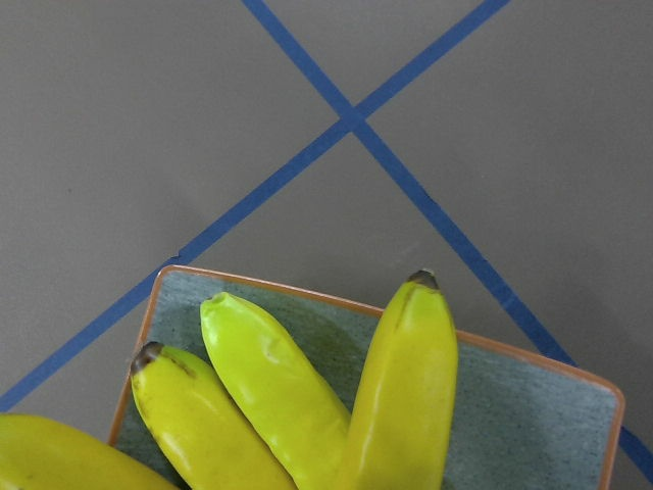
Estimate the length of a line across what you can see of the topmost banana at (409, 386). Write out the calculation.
Real size ≈ 3.3 cm
Opposite edges: (361, 375), (453, 397)
Size in the image = √((453 − 361)² + (397 − 375)²) = 95 px
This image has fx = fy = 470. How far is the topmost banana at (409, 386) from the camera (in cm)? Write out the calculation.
Depth = focal length × real size / size in the image = 470 × 3.3 / 95 = 16.3 cm
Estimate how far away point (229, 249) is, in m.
0.287
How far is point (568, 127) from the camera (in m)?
0.269
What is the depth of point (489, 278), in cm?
26.6
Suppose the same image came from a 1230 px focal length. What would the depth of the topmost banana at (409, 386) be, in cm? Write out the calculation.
Depth = focal length × real size / size in the image = 1230 × 3.3 / 95 = 42.7 cm
